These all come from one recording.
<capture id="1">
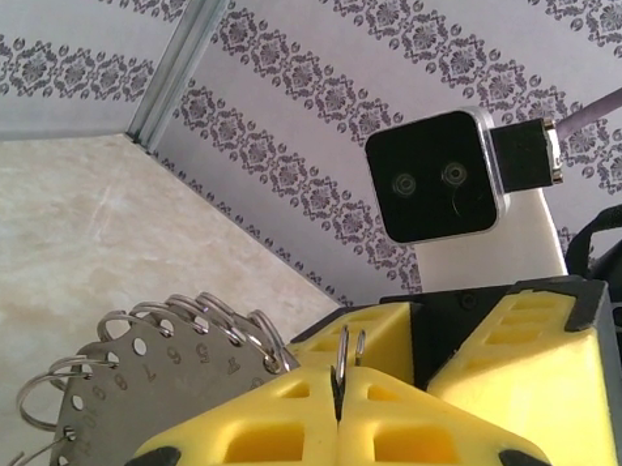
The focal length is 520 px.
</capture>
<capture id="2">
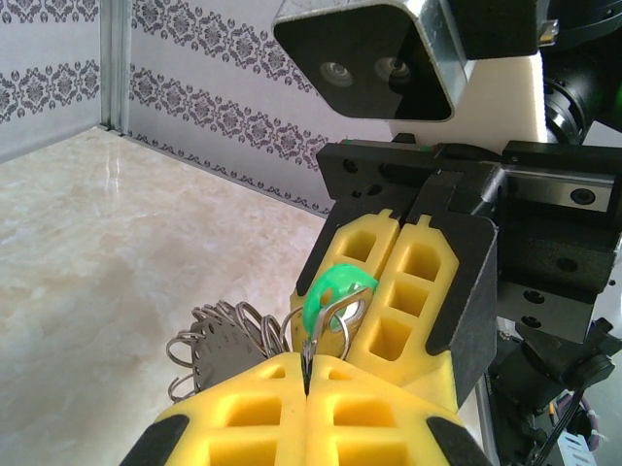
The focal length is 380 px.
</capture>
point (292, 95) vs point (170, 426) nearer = Point (170, 426).
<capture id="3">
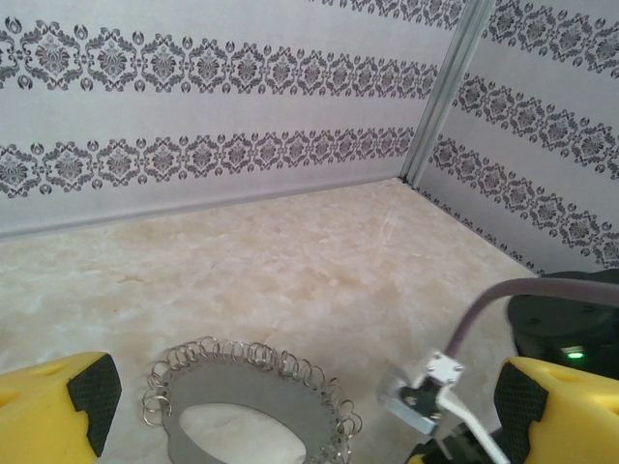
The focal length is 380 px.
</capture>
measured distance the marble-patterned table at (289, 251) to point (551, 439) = 48.5 cm.
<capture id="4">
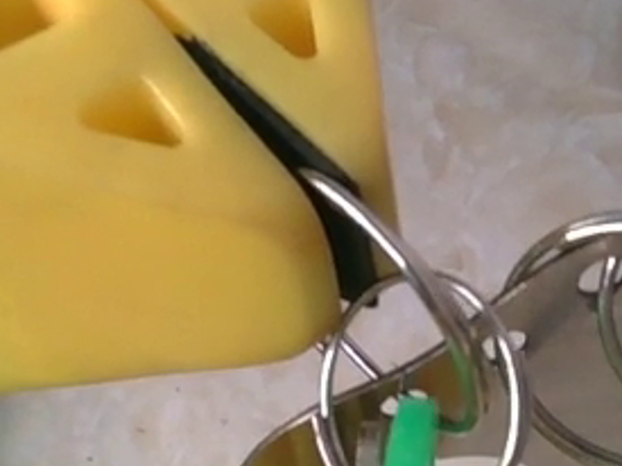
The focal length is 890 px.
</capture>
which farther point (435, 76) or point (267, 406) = Point (435, 76).
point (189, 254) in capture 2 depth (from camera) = 50.1 cm.
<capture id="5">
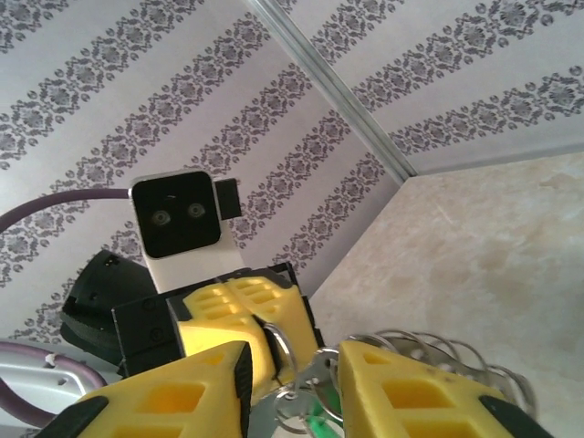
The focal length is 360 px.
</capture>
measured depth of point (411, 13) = 55.5 cm.
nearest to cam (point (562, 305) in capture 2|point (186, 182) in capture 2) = Point (562, 305) in capture 2.
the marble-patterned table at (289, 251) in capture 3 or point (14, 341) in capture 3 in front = Point (14, 341) in capture 3.
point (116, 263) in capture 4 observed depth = 6.1 cm.
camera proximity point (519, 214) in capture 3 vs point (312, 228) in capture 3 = Point (312, 228) in capture 3.
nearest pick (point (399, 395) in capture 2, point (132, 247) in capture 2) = Point (399, 395) in capture 2.
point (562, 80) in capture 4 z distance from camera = 42.2 cm.
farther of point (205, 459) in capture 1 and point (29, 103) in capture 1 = Point (29, 103) in capture 1.
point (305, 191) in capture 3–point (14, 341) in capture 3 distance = 51.4 cm.
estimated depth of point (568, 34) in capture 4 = 43.7 cm.
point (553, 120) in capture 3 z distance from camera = 66.0 cm.
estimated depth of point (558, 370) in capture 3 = 8.2 cm.
